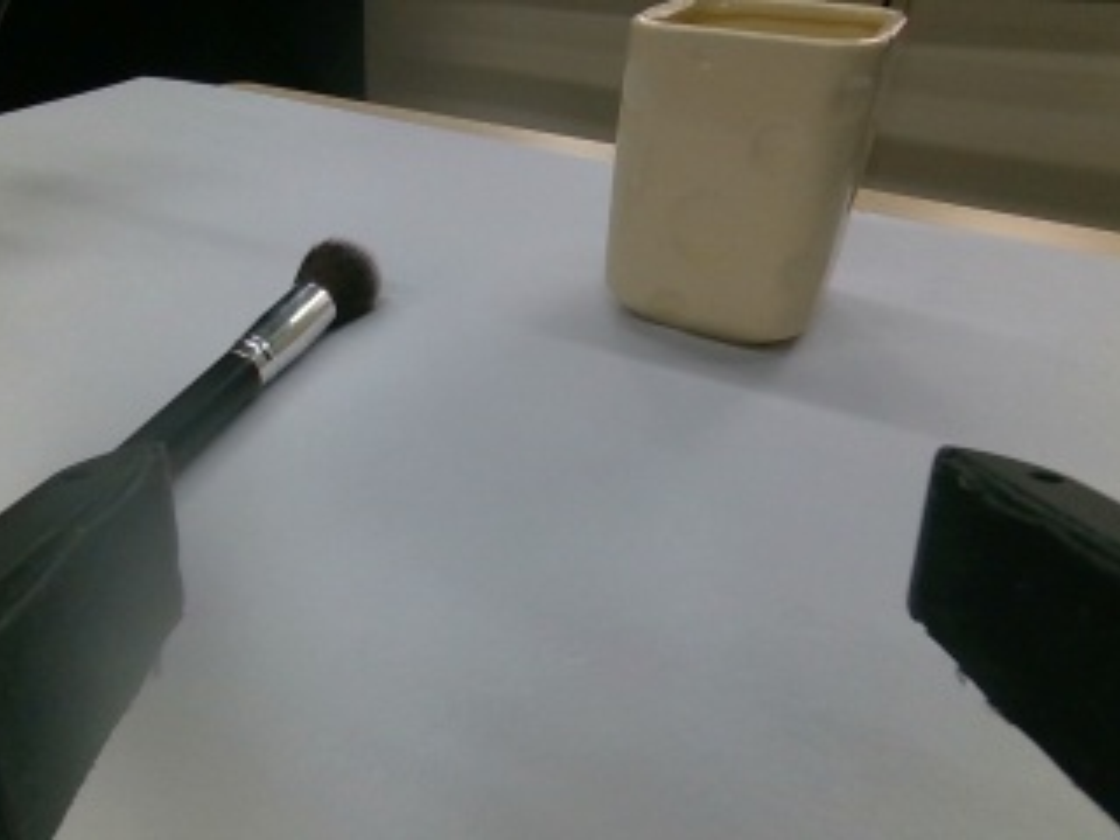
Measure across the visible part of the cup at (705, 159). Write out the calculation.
Real size: about 8.3 cm
Opposite edges: (616, 147), (858, 181)
Apparent size = sqrt((858 - 616)^2 + (181 - 147)^2) = 244 px
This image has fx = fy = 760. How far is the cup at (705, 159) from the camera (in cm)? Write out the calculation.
Distance from the camera = focal length * real size / apparent size = 760 * 8.3 / 244 = 25.9 cm
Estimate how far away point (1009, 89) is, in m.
1.225
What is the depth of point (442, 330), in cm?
30.4
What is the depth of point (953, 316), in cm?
31.0
